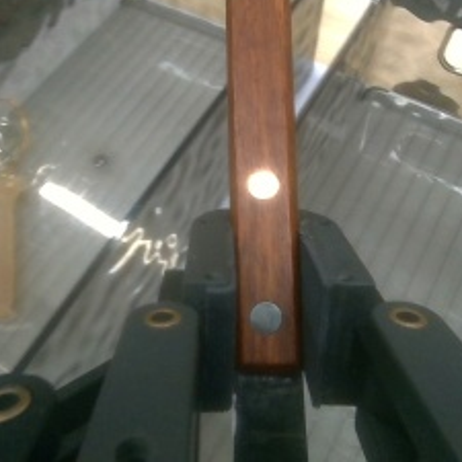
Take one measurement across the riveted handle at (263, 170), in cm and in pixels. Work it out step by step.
Physical size ≈ 1.3 cm
Endpoints: (231, 172), (295, 170)
Apparent size = √((295 - 231)² + (172 - 170)²) = 64 px
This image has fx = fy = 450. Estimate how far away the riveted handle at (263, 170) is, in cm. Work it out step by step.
Distance = focal length × physical size / apparent size = 450 × 1.3 / 64 = 9.1 cm
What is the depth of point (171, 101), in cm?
27.7
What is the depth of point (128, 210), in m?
0.24
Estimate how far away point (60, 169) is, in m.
0.26
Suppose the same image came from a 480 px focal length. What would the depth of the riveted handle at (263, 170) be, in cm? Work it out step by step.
Distance = focal length × physical size / apparent size = 480 × 1.3 / 64 = 9.8 cm
